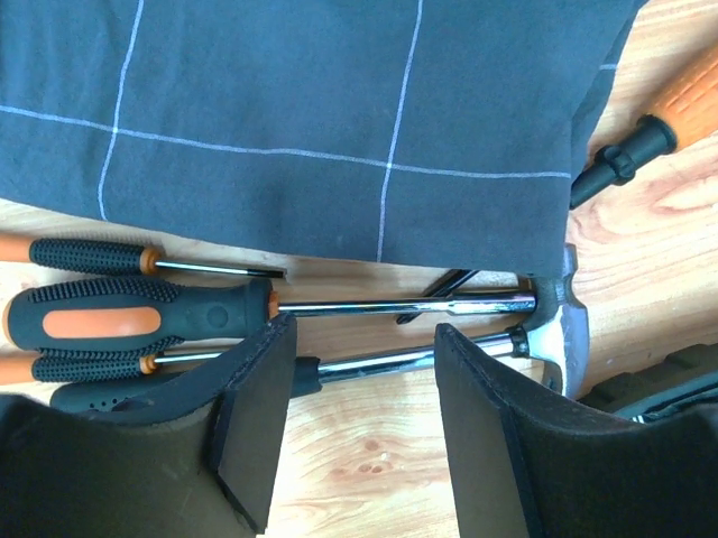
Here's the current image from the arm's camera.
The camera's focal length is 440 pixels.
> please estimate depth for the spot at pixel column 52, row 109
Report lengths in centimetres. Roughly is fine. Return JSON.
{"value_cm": 15}
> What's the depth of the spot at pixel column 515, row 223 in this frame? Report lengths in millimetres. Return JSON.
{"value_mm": 153}
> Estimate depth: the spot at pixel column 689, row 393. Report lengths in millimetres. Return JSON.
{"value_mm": 154}
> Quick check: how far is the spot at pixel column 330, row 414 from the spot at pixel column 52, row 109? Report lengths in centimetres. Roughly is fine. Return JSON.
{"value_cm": 15}
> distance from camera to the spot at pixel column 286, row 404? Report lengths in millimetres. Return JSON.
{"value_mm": 131}
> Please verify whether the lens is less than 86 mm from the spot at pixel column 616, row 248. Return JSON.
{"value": false}
